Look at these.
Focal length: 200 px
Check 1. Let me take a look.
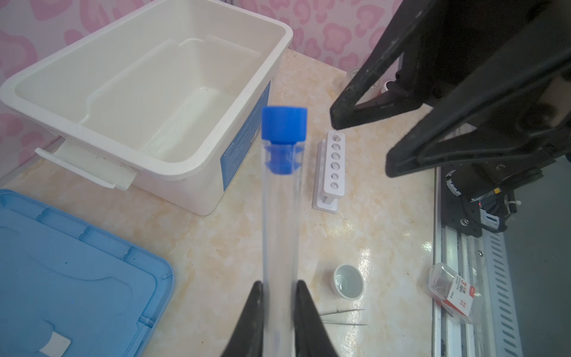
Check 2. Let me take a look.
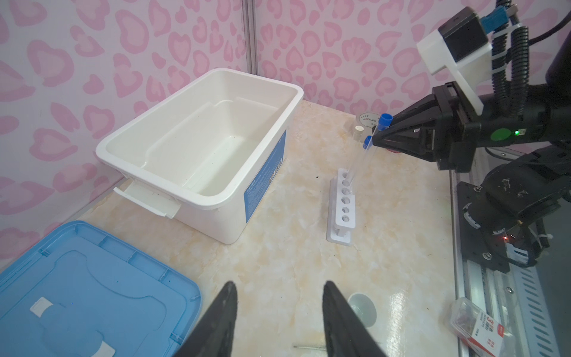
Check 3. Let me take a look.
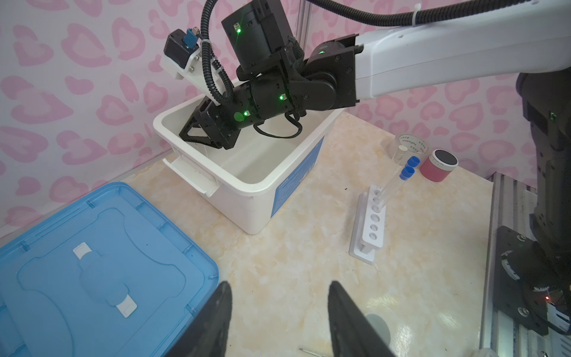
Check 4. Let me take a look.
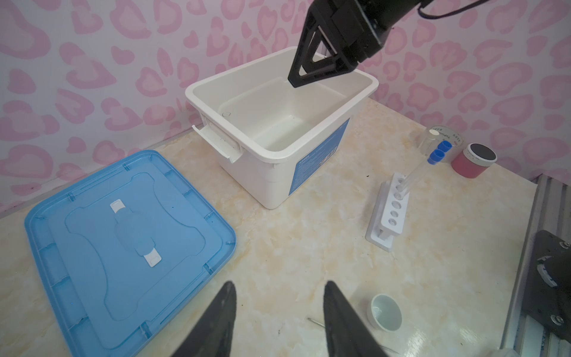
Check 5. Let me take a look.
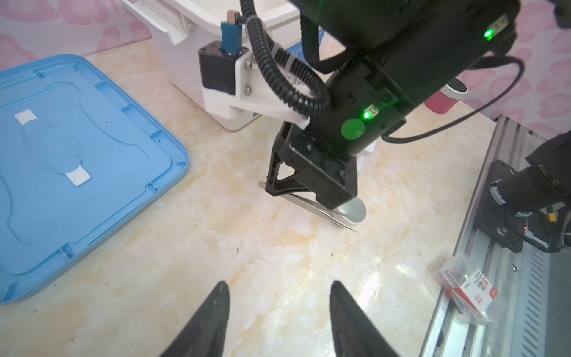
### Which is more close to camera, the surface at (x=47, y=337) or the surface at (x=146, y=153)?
The surface at (x=47, y=337).

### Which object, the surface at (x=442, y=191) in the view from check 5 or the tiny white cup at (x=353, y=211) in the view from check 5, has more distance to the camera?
The surface at (x=442, y=191) in the view from check 5.

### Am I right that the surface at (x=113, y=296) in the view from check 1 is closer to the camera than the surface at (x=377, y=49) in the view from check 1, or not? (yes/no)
No.

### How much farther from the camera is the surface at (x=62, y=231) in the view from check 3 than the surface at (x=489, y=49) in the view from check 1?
10.6 in.

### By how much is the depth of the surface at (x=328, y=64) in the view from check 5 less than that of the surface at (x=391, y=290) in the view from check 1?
7.5 in.

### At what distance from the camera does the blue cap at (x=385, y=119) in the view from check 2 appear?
10.7 in.

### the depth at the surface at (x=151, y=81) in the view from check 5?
15.2 in.

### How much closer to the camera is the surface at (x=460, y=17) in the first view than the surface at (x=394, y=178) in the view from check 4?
12.4 in.

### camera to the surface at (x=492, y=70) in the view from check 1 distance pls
2.9 in.

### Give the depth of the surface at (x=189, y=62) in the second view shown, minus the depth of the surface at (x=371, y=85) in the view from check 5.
17.8 in.

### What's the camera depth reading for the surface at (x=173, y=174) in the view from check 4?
17.6 in.

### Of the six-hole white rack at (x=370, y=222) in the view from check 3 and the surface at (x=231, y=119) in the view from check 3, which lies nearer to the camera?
The surface at (x=231, y=119) in the view from check 3.

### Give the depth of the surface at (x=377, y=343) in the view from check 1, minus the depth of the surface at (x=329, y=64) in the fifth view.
6.1 in.

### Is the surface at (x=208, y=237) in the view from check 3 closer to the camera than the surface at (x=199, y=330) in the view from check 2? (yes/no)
No.

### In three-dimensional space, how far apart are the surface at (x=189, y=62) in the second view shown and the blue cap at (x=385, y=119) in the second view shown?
21.7 in.

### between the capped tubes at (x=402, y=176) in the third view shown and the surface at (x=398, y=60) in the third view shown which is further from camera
The capped tubes at (x=402, y=176) in the third view shown.

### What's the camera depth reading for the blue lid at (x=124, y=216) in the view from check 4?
14.9 in.

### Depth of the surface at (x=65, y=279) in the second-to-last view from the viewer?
12.2 in.

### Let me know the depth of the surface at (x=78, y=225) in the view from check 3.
15.0 in.

